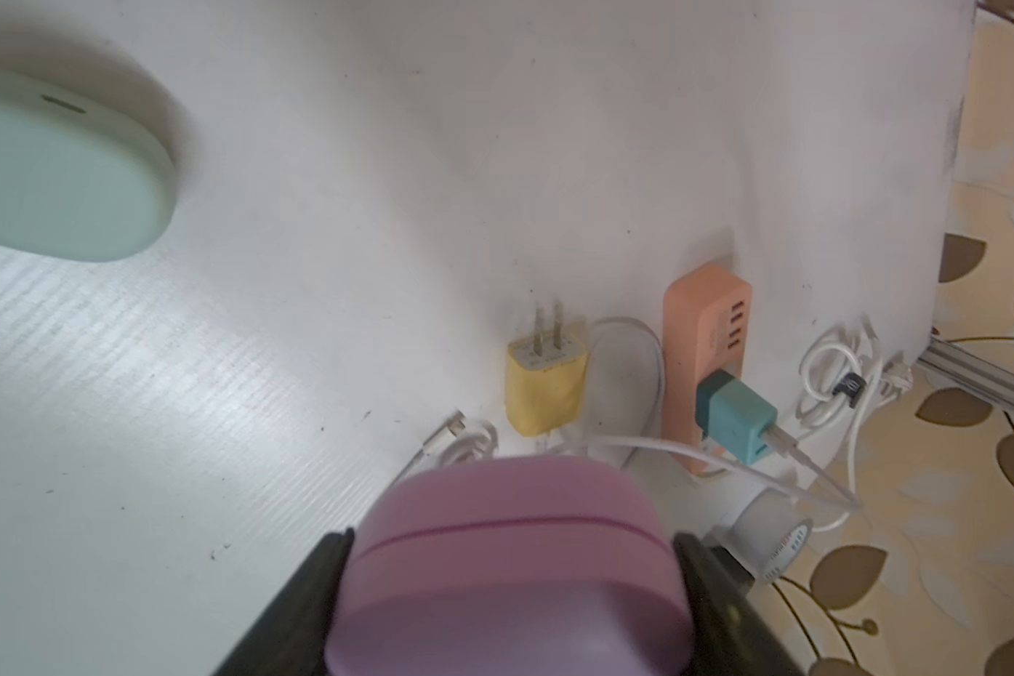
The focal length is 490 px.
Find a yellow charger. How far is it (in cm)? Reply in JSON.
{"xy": [546, 389], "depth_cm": 25.7}
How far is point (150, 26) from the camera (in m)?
0.143
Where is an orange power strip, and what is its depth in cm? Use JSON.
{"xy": [706, 309], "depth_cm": 30.1}
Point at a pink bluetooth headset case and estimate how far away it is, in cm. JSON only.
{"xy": [517, 574], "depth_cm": 6.5}
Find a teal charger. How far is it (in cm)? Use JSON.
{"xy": [736, 418], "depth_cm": 30.9}
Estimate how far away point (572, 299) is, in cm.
27.9
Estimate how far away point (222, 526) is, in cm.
22.0
